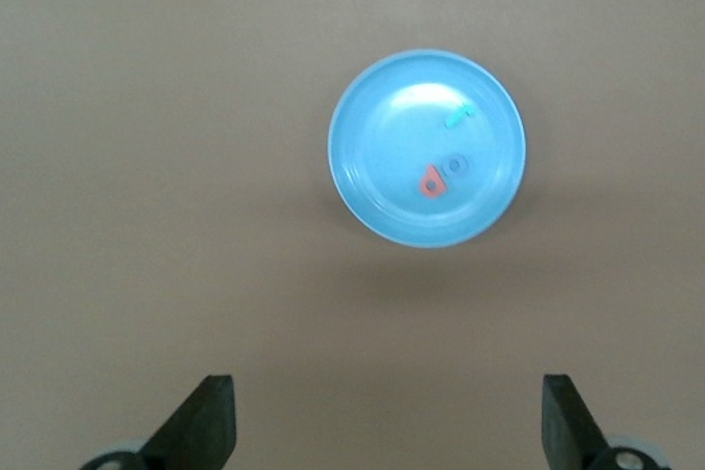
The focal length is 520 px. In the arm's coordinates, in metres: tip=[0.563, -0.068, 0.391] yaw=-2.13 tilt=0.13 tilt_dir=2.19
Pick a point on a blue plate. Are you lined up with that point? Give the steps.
Blue plate: at (380, 158)
Where the gripper would land: (432, 169)
Offset right in the picture ≈ -0.053 m
Offset up in the picture ≈ 0.014 m
Picture right, in the arm's axes = (cos(yaw), sin(yaw)) = (cos(-2.13), sin(-2.13)) = (-0.531, -0.848)
Picture up, in the arm's axes = (-sin(yaw), cos(yaw)) = (0.848, -0.531)
Move = offset right × picture right + offset up × picture up = -0.053 × (-0.531, -0.848) + 0.014 × (0.848, -0.531) = (0.040, 0.038) m
Target = tip + move = (0.563, -0.068) + (0.040, 0.038) = (0.603, -0.030) m
Distance to move = √(0.040² + 0.038²) = 0.055 m
Lined up (within 0.02 m)? 0.055 ≥ 0.02, so no
